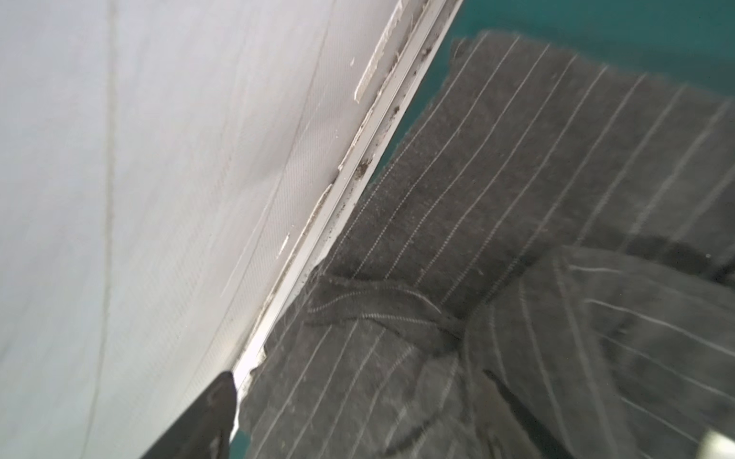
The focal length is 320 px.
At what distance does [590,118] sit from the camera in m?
0.139

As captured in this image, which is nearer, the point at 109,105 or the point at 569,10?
the point at 109,105

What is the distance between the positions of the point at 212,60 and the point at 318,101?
6.9cm

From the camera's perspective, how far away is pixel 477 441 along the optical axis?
0.112m

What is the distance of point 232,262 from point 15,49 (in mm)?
122

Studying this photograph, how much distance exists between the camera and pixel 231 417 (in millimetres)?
96

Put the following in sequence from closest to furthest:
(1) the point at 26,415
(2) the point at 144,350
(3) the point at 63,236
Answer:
(3) the point at 63,236, (1) the point at 26,415, (2) the point at 144,350

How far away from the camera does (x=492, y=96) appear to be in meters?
0.156

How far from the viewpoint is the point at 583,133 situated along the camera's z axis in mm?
139

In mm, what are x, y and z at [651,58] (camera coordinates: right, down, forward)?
(118, -67, 135)

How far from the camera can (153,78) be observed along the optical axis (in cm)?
10.1

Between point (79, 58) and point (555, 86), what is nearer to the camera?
point (79, 58)

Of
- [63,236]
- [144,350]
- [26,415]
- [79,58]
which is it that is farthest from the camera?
[144,350]

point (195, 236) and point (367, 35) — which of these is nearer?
point (195, 236)

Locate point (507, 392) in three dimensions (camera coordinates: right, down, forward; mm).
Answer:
(37, 40, 88)

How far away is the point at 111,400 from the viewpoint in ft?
0.529

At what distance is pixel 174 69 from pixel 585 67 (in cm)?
16.9

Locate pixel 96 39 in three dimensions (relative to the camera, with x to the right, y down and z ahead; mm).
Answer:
(-77, -50, 85)

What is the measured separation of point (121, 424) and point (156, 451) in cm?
15.3

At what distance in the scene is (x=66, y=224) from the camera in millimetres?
105

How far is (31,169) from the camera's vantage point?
91 mm

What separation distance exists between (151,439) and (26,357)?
11.1 centimetres

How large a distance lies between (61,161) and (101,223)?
27 mm
